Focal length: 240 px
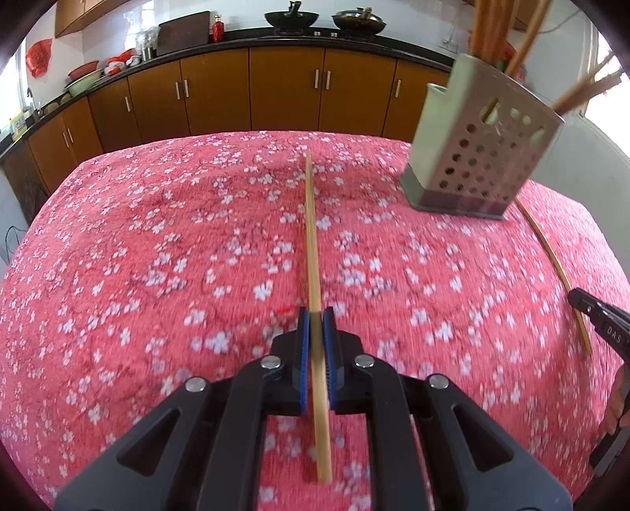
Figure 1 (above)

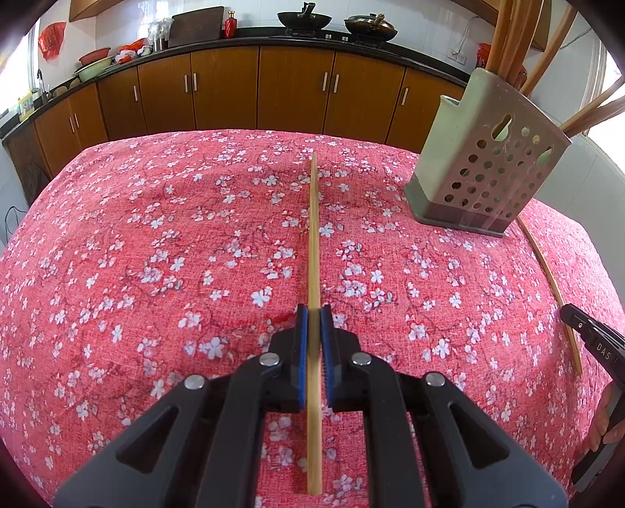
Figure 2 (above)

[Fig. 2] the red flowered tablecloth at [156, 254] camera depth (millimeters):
139
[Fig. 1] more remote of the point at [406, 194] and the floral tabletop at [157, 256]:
point at [406, 194]
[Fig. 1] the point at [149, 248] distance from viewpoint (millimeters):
149
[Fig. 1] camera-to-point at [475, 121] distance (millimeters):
128
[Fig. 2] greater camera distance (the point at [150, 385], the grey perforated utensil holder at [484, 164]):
grey perforated utensil holder at [484, 164]
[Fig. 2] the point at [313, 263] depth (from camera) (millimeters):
145
